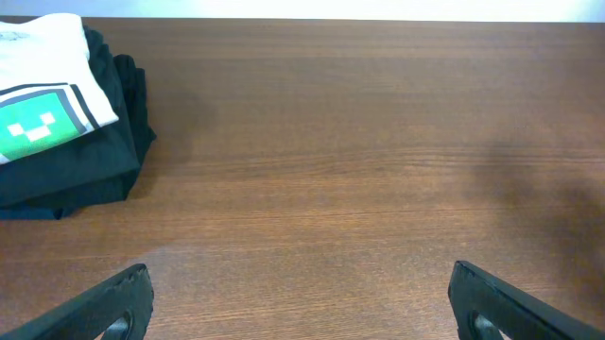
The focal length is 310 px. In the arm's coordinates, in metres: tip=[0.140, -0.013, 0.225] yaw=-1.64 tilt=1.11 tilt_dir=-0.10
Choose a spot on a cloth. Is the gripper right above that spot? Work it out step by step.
Cloth: at (55, 107)
Going straight down, the gripper lands: below the image
Error right in the image ≈ -0.227 m
Error up in the image ≈ 0.189 m
Image right, in the arm's axes = (cos(yaw), sin(yaw)) = (cos(-1.64), sin(-1.64)) = (-0.069, -0.998)
Image up, in the arm's axes = (-sin(yaw), cos(yaw)) = (0.998, -0.069)
Move = error right · image right + error up · image up = -0.227 · (-0.069, -0.998) + 0.189 · (0.998, -0.069) = (0.204, 0.214) m
New position = tip + move = (0.140, -0.013) + (0.204, 0.214) = (0.344, 0.201) m
Distance to move = √(0.204² + 0.214²) = 0.296 m
Lined up (within 0.02 m)? 0.296 ≥ 0.02, so no
